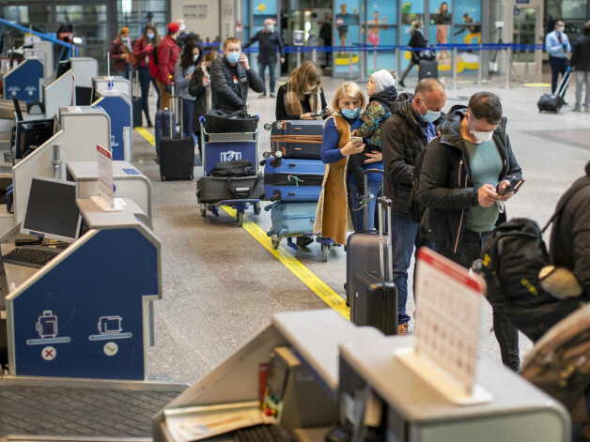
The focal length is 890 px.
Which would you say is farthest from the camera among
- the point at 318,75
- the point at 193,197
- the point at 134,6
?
the point at 134,6

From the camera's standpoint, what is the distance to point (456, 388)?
2.20m

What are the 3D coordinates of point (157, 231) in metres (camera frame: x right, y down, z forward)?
(-1.43, 0.11, 9.28)

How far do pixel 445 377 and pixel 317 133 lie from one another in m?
6.15

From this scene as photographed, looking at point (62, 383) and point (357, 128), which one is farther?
point (357, 128)

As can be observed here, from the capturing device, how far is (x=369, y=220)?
6867 millimetres

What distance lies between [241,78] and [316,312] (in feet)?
26.4

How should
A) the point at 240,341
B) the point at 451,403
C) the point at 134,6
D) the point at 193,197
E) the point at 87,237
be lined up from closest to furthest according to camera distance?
1. the point at 451,403
2. the point at 87,237
3. the point at 240,341
4. the point at 193,197
5. the point at 134,6

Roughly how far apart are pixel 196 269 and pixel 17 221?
1.62 meters

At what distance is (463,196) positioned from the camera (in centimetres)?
486

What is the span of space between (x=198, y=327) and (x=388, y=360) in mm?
4164

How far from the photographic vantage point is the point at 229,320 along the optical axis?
21.6 feet

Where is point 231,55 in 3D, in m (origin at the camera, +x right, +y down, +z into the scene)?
(-0.75, -1.96, 10.58)

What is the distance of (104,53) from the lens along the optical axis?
88.7 ft

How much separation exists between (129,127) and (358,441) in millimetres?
8547

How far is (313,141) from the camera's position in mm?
8273

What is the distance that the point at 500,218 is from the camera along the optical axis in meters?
5.16

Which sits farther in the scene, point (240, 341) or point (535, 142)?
point (535, 142)

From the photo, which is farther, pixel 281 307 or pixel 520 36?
pixel 520 36

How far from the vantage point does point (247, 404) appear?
10.3 ft

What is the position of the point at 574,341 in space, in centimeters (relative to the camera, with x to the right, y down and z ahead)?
(78, 34, 250)

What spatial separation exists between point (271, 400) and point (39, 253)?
303 cm

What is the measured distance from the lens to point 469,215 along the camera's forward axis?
504cm
